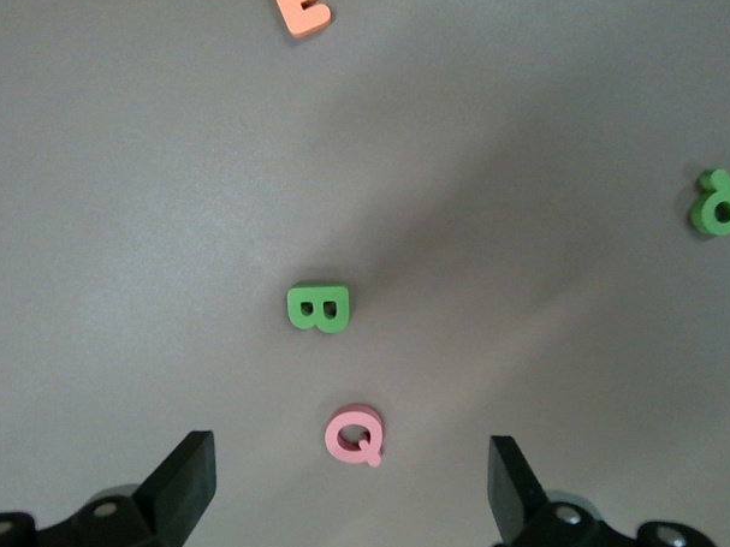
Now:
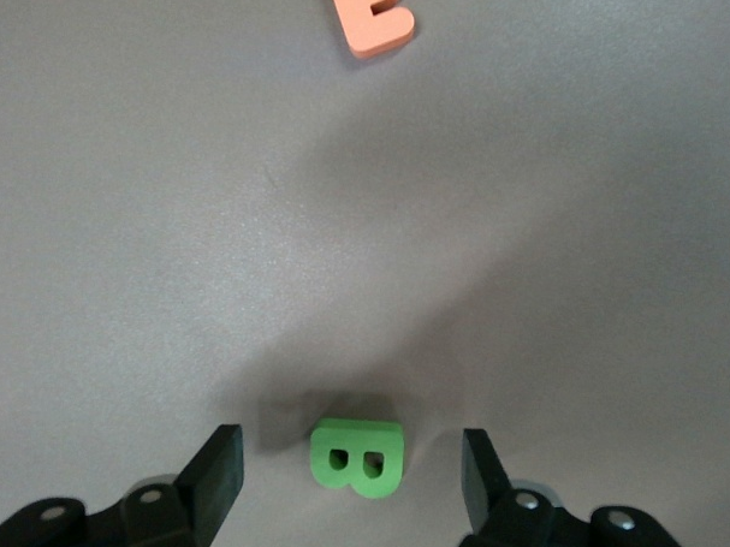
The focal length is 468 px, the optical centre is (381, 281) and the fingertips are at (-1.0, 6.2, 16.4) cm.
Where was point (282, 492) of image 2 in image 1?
[271, 335]
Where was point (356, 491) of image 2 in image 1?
[320, 329]
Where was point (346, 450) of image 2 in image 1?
[311, 301]
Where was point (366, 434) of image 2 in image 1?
[323, 289]
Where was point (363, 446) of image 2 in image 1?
[322, 298]
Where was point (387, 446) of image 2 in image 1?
[338, 296]
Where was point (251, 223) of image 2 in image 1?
[233, 155]
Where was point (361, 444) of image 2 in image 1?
[320, 297]
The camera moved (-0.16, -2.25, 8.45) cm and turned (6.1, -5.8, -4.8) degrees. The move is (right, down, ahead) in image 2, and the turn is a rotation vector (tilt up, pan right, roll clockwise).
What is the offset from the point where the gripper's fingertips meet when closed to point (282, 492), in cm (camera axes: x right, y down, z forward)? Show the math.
Match in image 1: (271, 335)
Lens distortion: small
Corrected for the turn = (271, 335) rotated by (-6.1, 5.8, 4.8) degrees = (312, 377)
Parallax in y = 377 - 492 = -115 px
Pixels from centre = 377 - 281 = 96 px
Depth = (focal length × move down - pixels from centre × move ahead) / parallax = (468 × (-2.25) - 96 × 8.45) / (-115) = (-1053 - 811.2) / (-115) = -1864.2 / (-115) = 16.2 cm
Right of the camera = (x - centre x) × depth / focal length = (282 - 381) × 16.2 / 468 = -3.4 cm
Down from the camera = (y - centre y) × depth / focal length = (492 - 281) × 16.2 / 468 = 7.3 cm
From the fingertips = (right, down, depth) - fingertips = (-3.4, 7.3, 16.2) - (-1.0, 6.2, 16.4) = (-2.4, 1.1, -0.2) cm
Between the fingers? maybe
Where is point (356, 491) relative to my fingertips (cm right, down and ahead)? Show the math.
Match in image 1: (320, 329)
Lens distortion: small
Corrected for the turn = (320, 329) rotated by (-6.1, 5.8, 4.8) degrees = (361, 376)
Parallax in y = 376 - 491 = -115 px
Pixels from centre = 376 - 281 = 95 px
Depth = (focal length × move down - pixels from centre × move ahead) / parallax = (468 × (-2.25) - 95 × 8.45) / (-115) = (-1053 - 802.75) / (-115) = -1855.75 / (-115) = 16.1 cm
Right of the camera = (x - centre x) × depth / focal length = (356 - 381) × 16.1 / 468 = -0.9 cm
Down from the camera = (y - centre y) × depth / focal length = (491 - 281) × 16.1 / 468 = 7.2 cm
From the fingertips = (right, down, depth) - fingertips = (-0.9, 7.2, 16.1) - (-1.0, 6.2, 16.4) = (0.1, 1.0, -0.3) cm
Between the fingers? maybe
